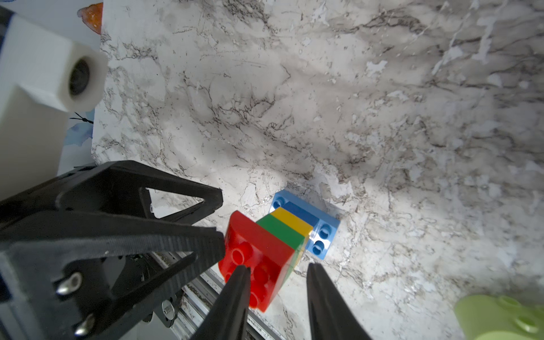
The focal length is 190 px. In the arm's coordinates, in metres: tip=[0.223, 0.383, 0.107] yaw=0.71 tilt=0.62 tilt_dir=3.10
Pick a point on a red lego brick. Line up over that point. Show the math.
Red lego brick: at (255, 249)
Spot straight below the gripper: (283, 266)
Error right in the image ≈ -0.015 m
Error up in the image ≈ 0.007 m
Image right, in the arm's axes = (cos(yaw), sin(yaw)) = (cos(0.71), sin(0.71)) = (0.758, 0.652)
Image up, in the arm's axes = (-sin(yaw), cos(yaw)) = (-0.652, 0.758)
Move = error right × image right + error up × image up = -0.015 × (0.758, 0.652) + 0.007 × (-0.652, 0.758) = (-0.016, -0.004) m
Goal = tip + move = (0.223, 0.383) + (-0.016, -0.004) = (0.207, 0.379) m
Length of the move = √((-0.016)² + (-0.004)²) = 0.016 m
Lined up before moving (within 0.02 m)? 0.016 < 0.02, so yes
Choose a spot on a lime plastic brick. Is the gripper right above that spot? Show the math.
Lime plastic brick: at (492, 318)
Spot straight below the gripper: (283, 266)
Error right in the image ≈ 0.110 m
Error up in the image ≈ -0.036 m
Image right, in the arm's axes = (cos(yaw), sin(yaw)) = (cos(0.71), sin(0.71)) = (0.758, 0.652)
Image up, in the arm's axes = (-sin(yaw), cos(yaw)) = (-0.652, 0.758)
Move = error right × image right + error up × image up = 0.110 × (0.758, 0.652) + (-0.036) × (-0.652, 0.758) = (0.107, 0.044) m
Goal = tip + move = (0.223, 0.383) + (0.107, 0.044) = (0.330, 0.427) m
Length of the move = √(0.107² + 0.044²) = 0.116 m
Lined up (within 0.02 m)? 0.116 ≥ 0.02, so no
